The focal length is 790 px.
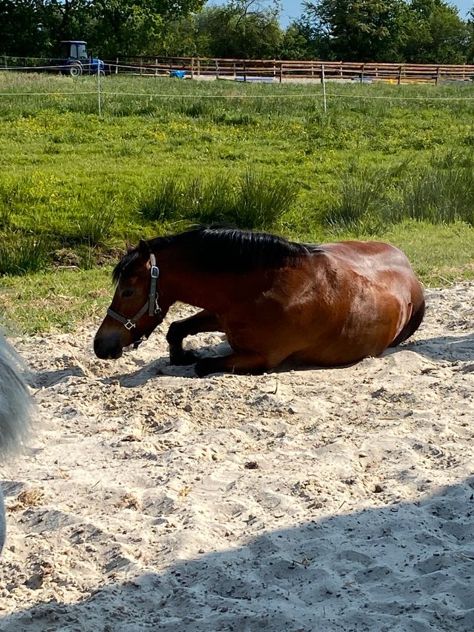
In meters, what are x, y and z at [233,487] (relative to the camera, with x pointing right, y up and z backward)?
(-0.02, -0.84, -3.85)

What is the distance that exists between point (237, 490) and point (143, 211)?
8.20m

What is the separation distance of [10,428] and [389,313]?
12.4 ft

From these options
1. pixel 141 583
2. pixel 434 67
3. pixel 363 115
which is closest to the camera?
pixel 141 583

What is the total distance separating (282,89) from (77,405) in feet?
87.8

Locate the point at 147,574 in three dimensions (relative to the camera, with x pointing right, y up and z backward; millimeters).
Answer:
(-354, -1019, -3121)

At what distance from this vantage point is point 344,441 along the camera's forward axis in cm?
433

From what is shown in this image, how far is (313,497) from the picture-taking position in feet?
12.2

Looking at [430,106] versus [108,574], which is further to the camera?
[430,106]

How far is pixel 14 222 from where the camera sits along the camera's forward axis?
10688 mm

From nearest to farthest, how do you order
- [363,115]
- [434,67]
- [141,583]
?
[141,583] → [363,115] → [434,67]

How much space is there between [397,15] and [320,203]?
6407cm

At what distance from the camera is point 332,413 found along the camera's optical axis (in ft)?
15.8

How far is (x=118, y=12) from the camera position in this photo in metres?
52.7

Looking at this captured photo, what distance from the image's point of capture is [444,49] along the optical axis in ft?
256

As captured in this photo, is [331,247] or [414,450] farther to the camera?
[331,247]

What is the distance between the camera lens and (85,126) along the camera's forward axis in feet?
60.0

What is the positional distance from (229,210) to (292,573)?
29.3ft

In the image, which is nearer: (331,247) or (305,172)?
(331,247)

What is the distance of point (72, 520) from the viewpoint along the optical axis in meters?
3.54

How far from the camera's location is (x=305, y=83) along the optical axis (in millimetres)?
40469

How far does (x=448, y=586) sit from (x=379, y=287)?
3.23 m

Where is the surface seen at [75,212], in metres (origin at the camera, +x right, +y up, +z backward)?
(-2.27, 1.45, -11.13)
